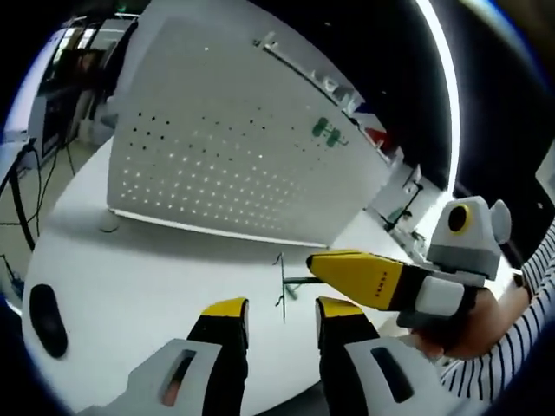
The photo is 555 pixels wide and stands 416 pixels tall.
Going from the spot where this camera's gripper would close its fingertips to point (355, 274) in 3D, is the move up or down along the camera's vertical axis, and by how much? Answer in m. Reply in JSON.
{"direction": "up", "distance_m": 0.019}

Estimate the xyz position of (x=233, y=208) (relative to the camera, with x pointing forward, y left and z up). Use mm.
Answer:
(387, 100, 8)

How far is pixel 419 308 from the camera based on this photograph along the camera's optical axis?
2.65 inches

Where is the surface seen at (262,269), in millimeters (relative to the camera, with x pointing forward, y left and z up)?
(403, 41, -131)

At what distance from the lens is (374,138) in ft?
12.50

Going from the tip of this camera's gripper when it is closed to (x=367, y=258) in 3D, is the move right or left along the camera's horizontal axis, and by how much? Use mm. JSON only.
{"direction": "right", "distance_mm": 45}

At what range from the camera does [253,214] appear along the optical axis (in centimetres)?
42.2

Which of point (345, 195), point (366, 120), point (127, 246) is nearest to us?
point (127, 246)

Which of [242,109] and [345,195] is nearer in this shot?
[242,109]

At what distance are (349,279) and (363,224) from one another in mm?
1507

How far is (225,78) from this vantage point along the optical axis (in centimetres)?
21.5

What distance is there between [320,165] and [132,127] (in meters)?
0.39

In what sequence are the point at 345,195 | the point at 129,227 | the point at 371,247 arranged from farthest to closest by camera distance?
the point at 371,247
the point at 345,195
the point at 129,227

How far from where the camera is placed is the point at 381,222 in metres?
2.13

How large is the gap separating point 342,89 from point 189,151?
3.06 metres

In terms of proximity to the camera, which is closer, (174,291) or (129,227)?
(174,291)

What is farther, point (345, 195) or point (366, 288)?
point (345, 195)

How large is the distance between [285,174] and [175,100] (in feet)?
0.85

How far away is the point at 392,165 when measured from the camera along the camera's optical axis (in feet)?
14.46

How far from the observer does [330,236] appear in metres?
0.65

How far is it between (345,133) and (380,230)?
5.350ft

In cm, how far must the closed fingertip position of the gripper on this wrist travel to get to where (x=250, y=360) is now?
20.2

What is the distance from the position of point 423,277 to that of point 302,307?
346mm

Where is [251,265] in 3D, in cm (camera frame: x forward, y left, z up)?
(39.7, 6.4, -12.0)

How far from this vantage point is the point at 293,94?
0.903ft

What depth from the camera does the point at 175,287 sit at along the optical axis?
0.25 m

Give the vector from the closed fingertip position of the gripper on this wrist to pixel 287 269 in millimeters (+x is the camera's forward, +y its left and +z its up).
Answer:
(330, -20, -95)
